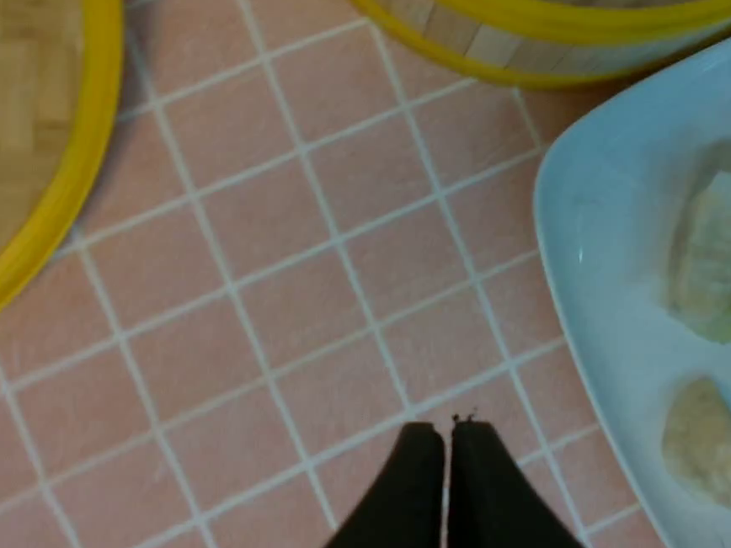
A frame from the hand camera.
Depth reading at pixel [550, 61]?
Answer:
29.5 cm
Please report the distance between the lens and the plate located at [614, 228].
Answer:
32.3 cm
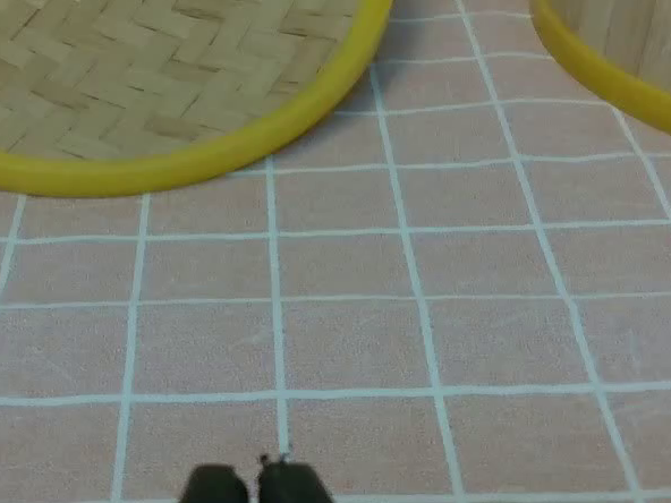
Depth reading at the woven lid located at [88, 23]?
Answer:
45.5 cm
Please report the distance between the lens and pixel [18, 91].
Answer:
42.0 cm
